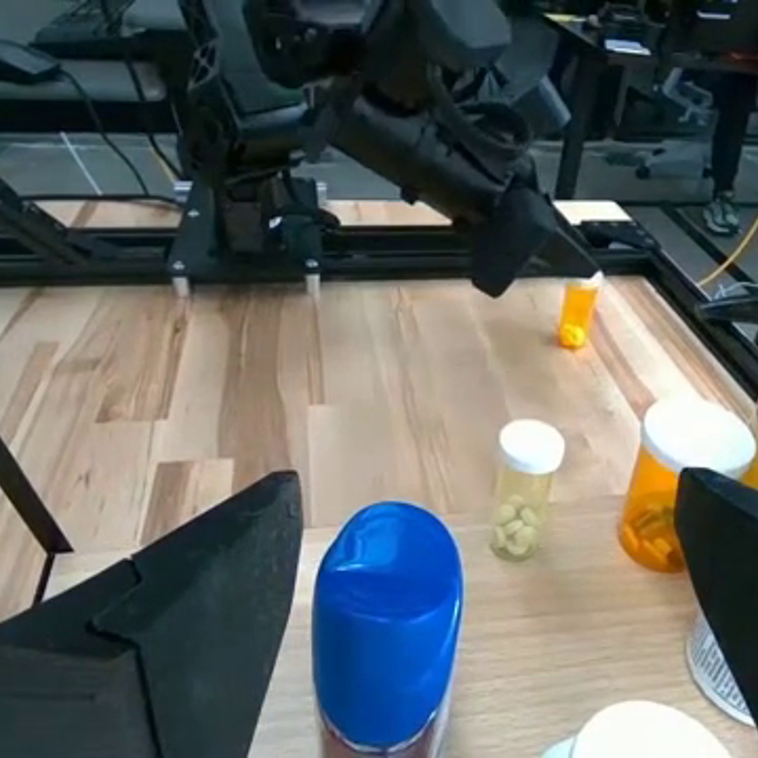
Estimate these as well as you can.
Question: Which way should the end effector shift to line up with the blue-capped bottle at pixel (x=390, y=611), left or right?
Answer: It's left for the blue-capped bottle at pixel (x=390, y=611).

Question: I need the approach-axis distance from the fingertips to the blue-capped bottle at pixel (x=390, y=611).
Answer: Close to 4.5 centimeters.

